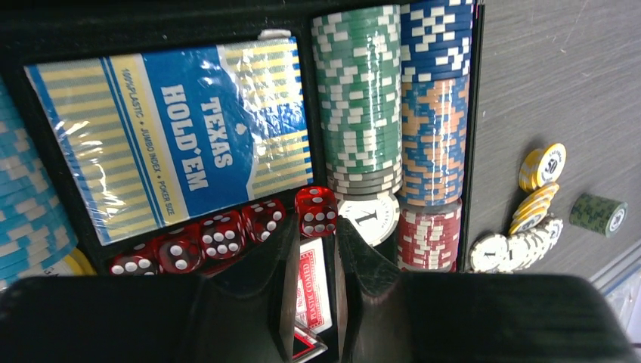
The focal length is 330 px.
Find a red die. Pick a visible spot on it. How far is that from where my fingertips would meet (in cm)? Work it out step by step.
Where the fingertips would meet: pixel (313, 222), depth ≈ 14.9 cm
Red die: pixel (314, 202), depth ≈ 14.7 cm
Ahead = object depth - fingertip depth = 14.7 - 14.9 = -0.2 cm
Right of the fingertips ≈ 0.1 cm
Down from the fingertips ≈ -0.9 cm
Straight-line distance = √(ahead² + right² + down²) = √((-0.2)² + 0.1² + (-0.9)²) = 0.9 cm
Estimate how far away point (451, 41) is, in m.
0.15
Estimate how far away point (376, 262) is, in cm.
8.9
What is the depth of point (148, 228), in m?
0.13
